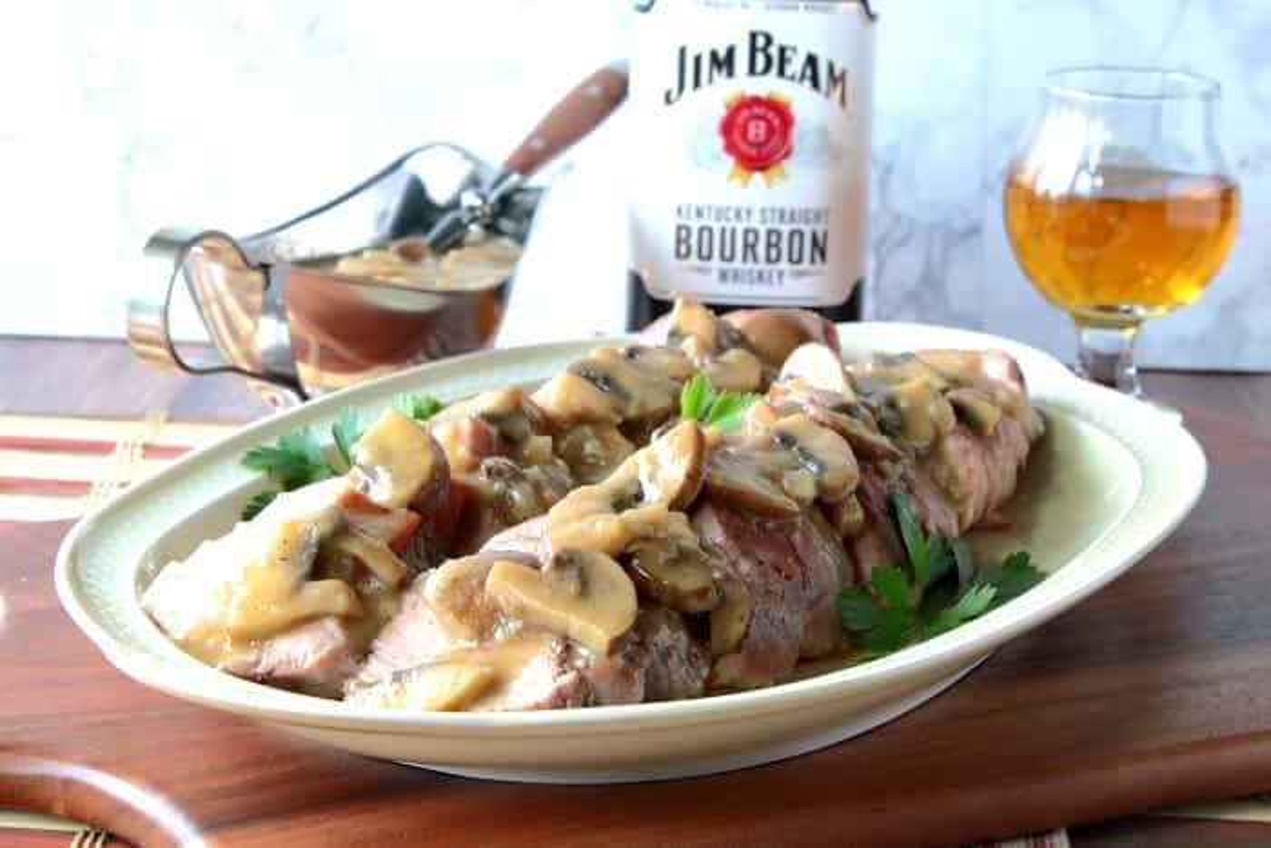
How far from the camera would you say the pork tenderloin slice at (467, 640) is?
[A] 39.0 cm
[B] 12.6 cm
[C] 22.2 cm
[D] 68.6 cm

[D] 68.6 cm

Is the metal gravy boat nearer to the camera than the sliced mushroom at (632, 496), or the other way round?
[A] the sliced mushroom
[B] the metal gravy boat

[A] the sliced mushroom

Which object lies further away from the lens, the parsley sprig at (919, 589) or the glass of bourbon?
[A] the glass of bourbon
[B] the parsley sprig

[A] the glass of bourbon

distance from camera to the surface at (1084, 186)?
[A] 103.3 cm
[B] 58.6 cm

[A] 103.3 cm

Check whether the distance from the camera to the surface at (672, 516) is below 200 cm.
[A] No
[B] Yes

[B] Yes

